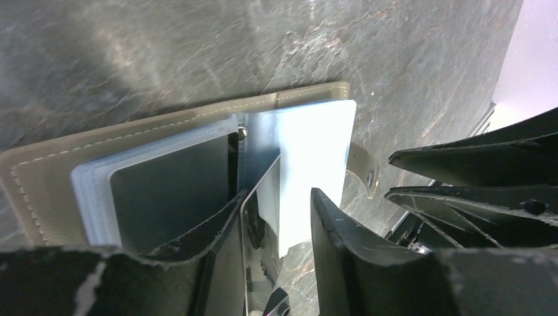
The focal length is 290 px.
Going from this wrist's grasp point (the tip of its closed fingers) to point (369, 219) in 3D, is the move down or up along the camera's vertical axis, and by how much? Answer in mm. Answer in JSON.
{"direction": "down", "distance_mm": 45}

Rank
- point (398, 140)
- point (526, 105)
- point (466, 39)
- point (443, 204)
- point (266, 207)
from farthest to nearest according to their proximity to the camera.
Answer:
point (526, 105) → point (466, 39) → point (398, 140) → point (443, 204) → point (266, 207)

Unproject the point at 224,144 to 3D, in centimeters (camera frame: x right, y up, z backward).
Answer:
(-2.6, 0.6, -12.5)

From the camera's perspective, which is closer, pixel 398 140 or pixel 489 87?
pixel 398 140

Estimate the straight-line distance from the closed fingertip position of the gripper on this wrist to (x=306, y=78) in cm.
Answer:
6.4

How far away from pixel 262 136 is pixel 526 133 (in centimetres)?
16.3

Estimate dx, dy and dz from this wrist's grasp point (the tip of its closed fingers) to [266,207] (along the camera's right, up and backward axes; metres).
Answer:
(-0.007, -0.007, -0.002)

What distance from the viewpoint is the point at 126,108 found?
0.10 m

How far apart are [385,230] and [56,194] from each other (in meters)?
0.33

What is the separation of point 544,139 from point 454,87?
7.39 inches

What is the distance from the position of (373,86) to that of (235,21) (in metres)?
0.12

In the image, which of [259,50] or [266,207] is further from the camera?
[266,207]

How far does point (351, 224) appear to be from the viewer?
95 millimetres

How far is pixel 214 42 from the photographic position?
110mm

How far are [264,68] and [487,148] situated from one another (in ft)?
0.51

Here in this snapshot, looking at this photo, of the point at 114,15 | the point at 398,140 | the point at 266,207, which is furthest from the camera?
the point at 398,140

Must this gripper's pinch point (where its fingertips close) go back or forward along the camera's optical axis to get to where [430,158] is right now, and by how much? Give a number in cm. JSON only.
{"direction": "forward", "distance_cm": 5.5}

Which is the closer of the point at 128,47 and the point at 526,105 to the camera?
the point at 128,47

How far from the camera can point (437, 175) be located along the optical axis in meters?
0.21

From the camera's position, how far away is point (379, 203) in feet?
0.98

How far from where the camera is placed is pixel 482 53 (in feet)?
1.20

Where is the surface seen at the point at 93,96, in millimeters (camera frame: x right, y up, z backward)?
(-60, 20, -89)

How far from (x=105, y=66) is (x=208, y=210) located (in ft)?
0.23

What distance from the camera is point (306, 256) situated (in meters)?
0.23

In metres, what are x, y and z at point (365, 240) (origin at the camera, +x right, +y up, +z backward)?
(0.023, -0.023, -0.081)

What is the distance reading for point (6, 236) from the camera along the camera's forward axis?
86 millimetres

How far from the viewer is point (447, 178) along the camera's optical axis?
0.702 feet
